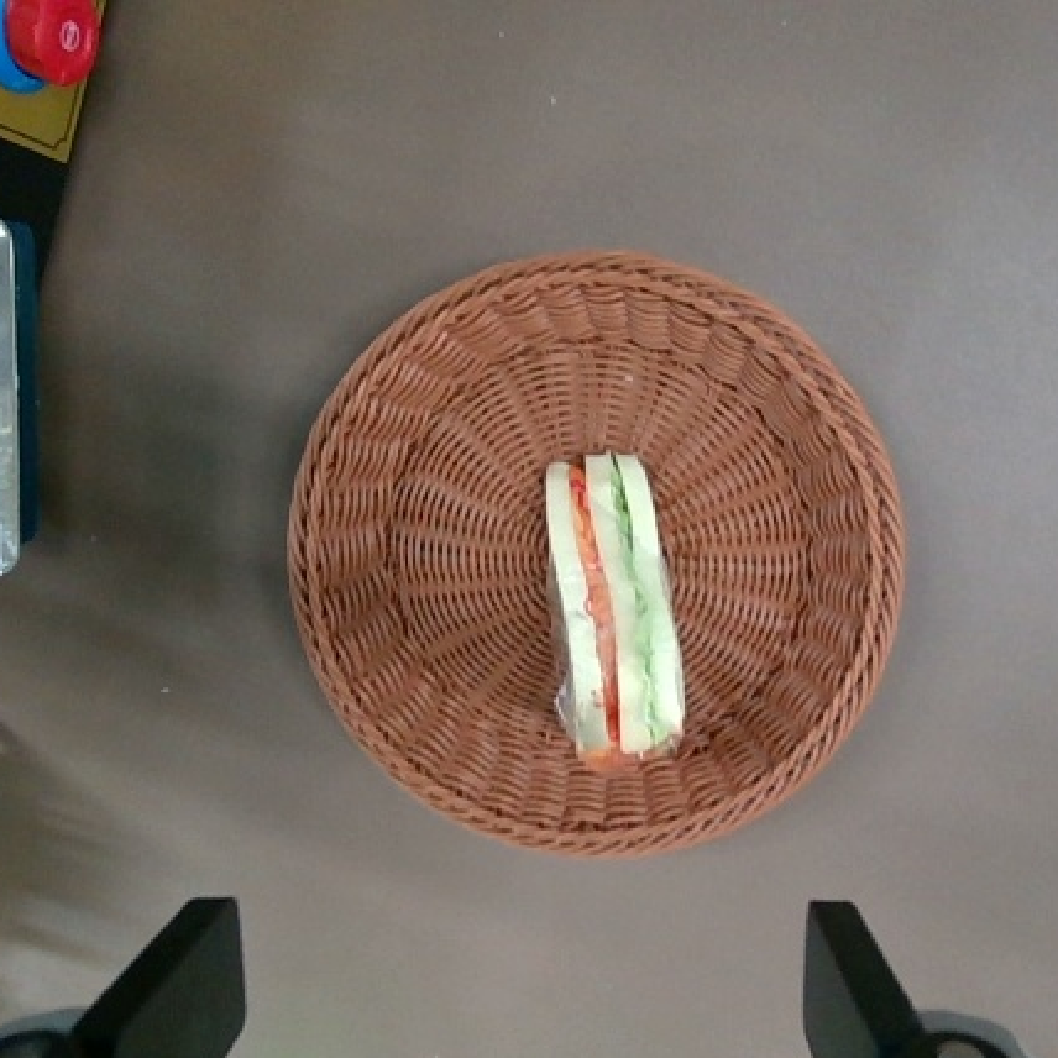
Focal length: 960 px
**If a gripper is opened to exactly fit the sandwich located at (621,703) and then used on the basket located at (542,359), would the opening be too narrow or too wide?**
Too narrow.

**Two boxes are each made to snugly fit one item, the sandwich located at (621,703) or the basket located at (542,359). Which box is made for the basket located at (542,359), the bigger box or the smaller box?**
The bigger box.

